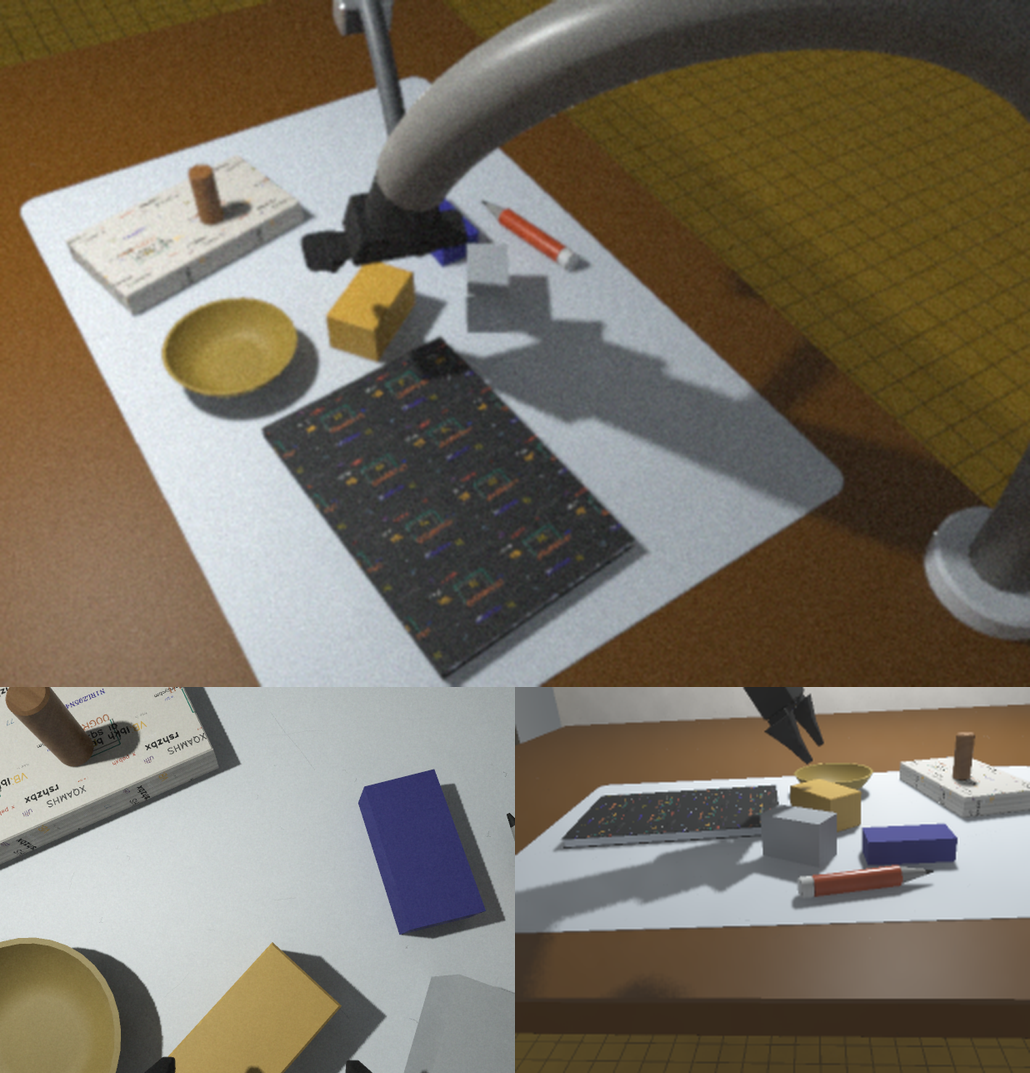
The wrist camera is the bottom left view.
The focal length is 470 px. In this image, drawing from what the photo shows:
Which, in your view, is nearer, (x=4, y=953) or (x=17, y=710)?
(x=17, y=710)

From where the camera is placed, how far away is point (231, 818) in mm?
274

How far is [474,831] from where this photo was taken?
10.35 inches

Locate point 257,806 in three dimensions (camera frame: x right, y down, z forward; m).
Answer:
(0.000, -0.043, 0.274)

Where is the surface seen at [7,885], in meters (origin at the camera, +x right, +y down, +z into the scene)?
(-0.145, 0.003, 0.273)

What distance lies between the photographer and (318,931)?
0.839ft

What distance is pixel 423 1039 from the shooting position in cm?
22.5

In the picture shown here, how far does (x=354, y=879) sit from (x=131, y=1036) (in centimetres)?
14.7

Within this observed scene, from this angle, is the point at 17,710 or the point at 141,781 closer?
the point at 17,710

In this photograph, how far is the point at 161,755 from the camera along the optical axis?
0.851 feet

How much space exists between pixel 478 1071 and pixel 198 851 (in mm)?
174

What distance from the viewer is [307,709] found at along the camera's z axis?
287 millimetres

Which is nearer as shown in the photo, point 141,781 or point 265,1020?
point 265,1020

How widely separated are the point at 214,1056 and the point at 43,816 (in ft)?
0.51

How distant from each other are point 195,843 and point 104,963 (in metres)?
0.08

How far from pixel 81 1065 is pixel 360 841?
19.1cm

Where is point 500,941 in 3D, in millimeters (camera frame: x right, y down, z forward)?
(128, 32, 249)

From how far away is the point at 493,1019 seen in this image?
0.661ft

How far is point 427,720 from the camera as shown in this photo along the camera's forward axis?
0.919 feet

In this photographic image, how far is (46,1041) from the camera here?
24.8 centimetres

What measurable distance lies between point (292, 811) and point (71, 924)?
0.14 m
